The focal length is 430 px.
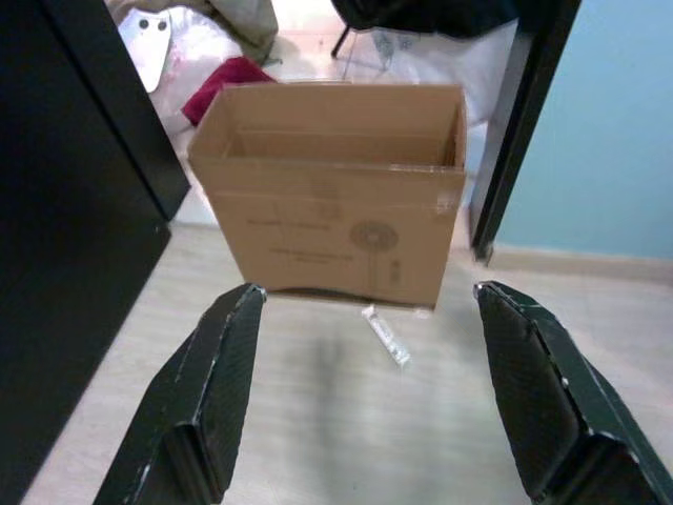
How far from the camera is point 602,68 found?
57.3cm

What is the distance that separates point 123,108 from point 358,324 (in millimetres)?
653

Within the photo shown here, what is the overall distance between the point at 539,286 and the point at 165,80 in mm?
1087

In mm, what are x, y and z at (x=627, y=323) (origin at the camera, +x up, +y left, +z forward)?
(-146, -576, 858)

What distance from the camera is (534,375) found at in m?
0.078

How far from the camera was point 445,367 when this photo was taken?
82.4 centimetres

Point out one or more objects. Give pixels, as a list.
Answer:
- small clear wrapper [386, 336]

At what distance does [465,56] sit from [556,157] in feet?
1.014

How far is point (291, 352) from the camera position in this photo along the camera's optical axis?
863 mm

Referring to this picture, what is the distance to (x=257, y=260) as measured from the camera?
32.58 inches

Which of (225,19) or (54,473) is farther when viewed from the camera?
(225,19)

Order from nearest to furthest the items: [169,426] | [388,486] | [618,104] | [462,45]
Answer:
[169,426] < [618,104] < [388,486] < [462,45]

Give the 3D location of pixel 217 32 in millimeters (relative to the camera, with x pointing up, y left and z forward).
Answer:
(642, 363, 1254)

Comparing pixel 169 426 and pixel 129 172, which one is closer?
pixel 169 426

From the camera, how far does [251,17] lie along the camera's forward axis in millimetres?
1362

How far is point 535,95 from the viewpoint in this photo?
64.1cm

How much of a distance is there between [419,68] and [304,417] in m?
0.775

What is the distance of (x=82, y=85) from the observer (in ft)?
2.514
